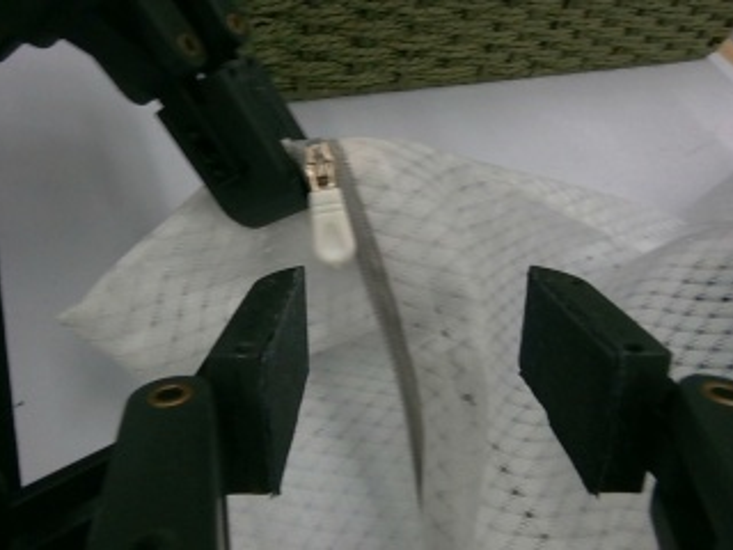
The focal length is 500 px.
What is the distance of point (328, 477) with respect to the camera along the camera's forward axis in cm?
15.8

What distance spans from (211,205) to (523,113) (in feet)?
0.707

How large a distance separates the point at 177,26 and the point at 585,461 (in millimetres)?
119

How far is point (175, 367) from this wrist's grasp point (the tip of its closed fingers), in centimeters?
7.3

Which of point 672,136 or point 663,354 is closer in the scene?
point 663,354

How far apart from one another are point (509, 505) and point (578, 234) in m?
0.109

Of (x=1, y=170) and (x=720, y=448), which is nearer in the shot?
(x=720, y=448)

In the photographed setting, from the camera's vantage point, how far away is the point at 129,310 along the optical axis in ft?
0.469

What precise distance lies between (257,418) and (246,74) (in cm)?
8.8

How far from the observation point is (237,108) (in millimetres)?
118

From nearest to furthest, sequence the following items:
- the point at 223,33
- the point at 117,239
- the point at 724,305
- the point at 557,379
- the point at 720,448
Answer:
the point at 720,448
the point at 557,379
the point at 223,33
the point at 724,305
the point at 117,239

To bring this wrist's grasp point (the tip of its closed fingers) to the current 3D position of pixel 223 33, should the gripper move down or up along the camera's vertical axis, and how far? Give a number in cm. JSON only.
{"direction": "up", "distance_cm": 6.5}

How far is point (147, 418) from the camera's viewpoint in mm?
64

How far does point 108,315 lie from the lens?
142 millimetres

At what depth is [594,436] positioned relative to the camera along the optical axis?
0.246ft

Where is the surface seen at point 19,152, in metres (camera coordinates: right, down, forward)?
(-0.139, -0.049, 0.200)

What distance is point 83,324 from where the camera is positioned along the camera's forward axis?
0.142 meters

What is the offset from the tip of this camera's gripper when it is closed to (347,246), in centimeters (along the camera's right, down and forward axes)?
(-1.6, -1.4, 1.6)

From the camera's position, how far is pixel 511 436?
16.9 cm

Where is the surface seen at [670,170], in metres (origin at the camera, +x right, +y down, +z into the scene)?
(0.180, -0.062, 0.290)

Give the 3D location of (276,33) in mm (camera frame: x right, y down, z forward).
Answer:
(-39, -106, 217)

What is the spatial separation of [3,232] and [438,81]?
0.723 feet

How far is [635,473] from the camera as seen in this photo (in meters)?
0.073

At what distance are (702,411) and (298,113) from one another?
224 mm

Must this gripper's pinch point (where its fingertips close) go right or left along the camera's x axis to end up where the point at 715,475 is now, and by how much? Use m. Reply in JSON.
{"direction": "right", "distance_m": 0.029}

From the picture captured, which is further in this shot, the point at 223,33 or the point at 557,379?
the point at 223,33

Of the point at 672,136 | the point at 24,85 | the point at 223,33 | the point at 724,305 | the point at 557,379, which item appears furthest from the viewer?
the point at 672,136
